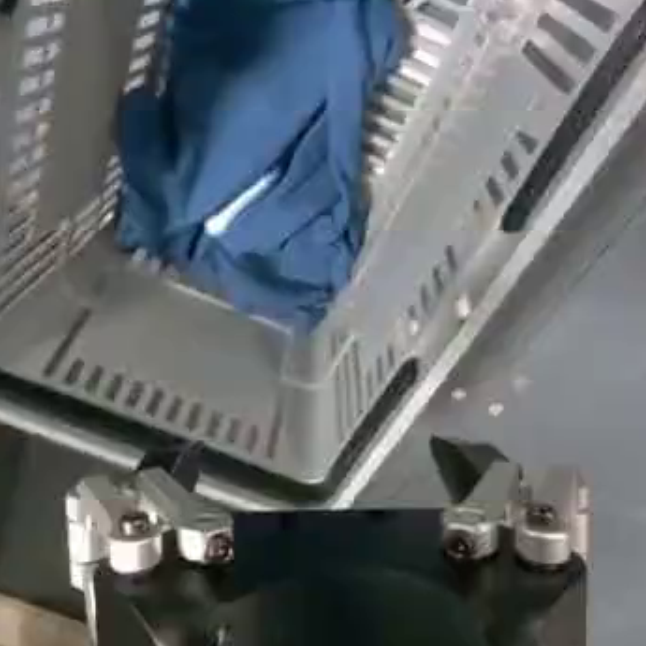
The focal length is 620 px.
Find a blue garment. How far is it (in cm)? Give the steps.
Pixel: (287, 32)
Edges: (124, 98), (361, 149)
Size in pixels = sqrt((361 - 124)^2 + (149 - 98)^2) = 242 px
True size ≈ 17.5 cm
Distance = focal length * true size / size in pixels = 620 * 17.5 / 242 = 44.8 cm
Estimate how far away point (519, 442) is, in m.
0.649
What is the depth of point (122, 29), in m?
0.390
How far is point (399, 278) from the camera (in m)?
0.441
